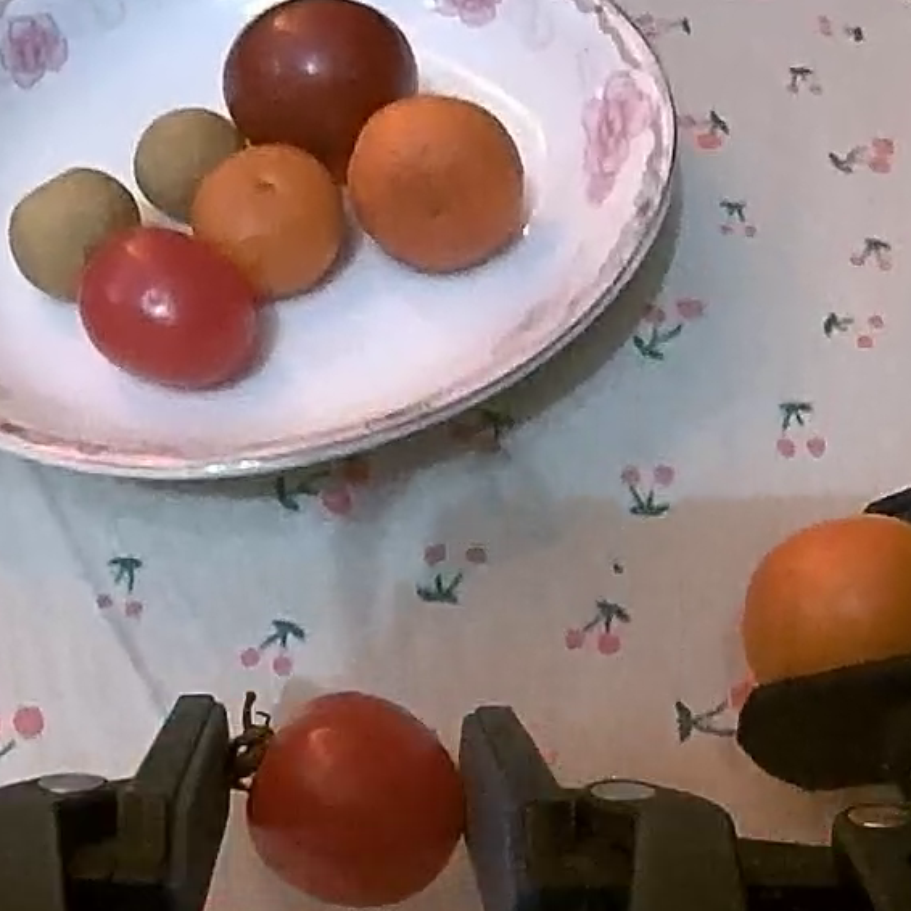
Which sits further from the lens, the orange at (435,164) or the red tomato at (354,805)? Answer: The orange.
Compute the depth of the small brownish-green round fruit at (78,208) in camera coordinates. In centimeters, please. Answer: About 24.5 cm.
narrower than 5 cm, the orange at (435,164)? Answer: Yep.
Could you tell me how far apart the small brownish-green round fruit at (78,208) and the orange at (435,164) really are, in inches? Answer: About 3.0 in.
